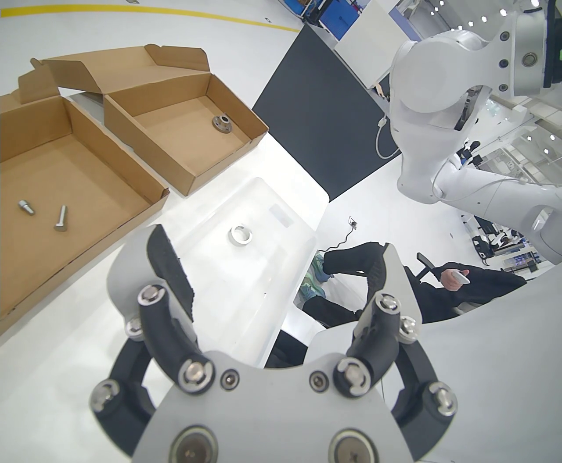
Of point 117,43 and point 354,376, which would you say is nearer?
point 354,376

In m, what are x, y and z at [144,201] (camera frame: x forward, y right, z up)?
(0.372, -0.234, 0.059)

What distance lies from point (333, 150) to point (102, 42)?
176.6cm

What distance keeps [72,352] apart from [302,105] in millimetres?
1226

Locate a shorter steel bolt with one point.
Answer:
(26, 206)

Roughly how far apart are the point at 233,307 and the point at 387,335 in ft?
1.155

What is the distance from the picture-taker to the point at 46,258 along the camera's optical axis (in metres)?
0.264

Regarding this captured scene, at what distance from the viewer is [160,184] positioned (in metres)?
0.334

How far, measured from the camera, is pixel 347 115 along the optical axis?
3.307ft

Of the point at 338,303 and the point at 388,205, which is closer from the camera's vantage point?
the point at 338,303

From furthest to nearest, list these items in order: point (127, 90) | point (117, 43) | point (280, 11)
point (280, 11) > point (117, 43) > point (127, 90)

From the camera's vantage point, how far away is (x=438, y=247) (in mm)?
3807

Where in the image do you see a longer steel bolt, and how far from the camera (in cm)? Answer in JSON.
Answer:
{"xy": [61, 218], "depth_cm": 28.4}

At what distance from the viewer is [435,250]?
3625 mm

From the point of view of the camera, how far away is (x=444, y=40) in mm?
177

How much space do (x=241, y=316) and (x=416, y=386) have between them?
1.166 ft

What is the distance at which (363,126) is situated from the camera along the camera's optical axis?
100.7 centimetres

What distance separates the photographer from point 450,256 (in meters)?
4.032

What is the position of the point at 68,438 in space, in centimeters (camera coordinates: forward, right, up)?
(20.6, -23.8, -23.7)
